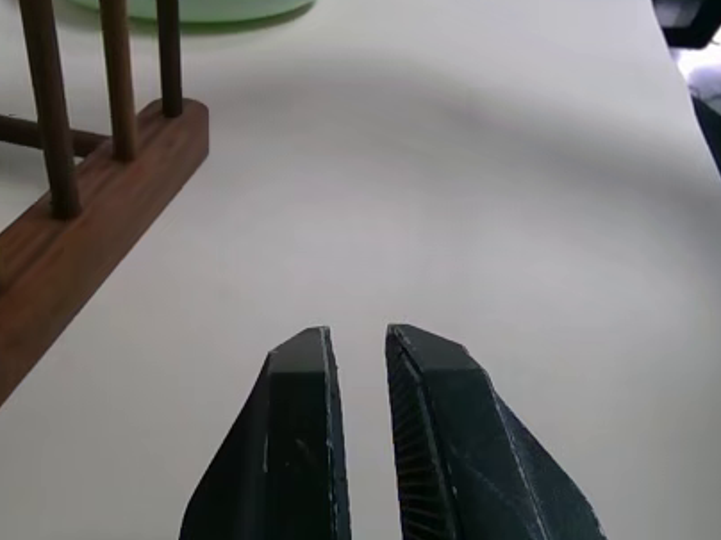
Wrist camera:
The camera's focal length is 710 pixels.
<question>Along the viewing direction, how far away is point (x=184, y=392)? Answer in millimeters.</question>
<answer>around 176 mm</answer>
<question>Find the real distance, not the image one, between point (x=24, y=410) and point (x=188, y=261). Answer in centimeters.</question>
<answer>around 7.2 cm</answer>
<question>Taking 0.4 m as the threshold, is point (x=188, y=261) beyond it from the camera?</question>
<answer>nope</answer>
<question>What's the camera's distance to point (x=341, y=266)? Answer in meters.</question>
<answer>around 0.228 m</answer>
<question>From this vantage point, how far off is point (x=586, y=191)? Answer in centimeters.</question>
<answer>around 29.3 cm</answer>
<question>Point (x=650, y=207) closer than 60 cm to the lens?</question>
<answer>yep</answer>
